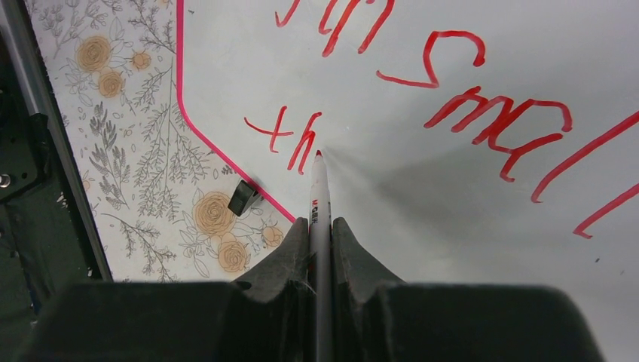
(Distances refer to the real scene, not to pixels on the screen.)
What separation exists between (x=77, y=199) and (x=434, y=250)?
329 millimetres

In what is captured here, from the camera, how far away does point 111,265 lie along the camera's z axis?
0.982 feet

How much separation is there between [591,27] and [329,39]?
10.1cm

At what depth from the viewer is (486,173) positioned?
0.471 ft

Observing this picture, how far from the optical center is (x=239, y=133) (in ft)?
0.782

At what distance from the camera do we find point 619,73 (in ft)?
0.338

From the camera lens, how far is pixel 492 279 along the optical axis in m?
0.168

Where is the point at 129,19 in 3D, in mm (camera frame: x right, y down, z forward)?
(-198, -169, 330)

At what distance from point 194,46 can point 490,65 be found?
18.6 cm

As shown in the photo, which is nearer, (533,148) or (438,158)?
(533,148)

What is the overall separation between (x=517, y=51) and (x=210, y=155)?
0.825 ft

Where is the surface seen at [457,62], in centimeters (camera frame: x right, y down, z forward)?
(5.4, -4.9, 13.0)

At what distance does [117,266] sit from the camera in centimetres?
29.8

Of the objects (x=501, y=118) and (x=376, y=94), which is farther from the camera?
(x=376, y=94)

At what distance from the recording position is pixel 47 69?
0.338m

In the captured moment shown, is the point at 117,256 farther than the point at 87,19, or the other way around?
the point at 87,19

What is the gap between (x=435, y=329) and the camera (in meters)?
0.030
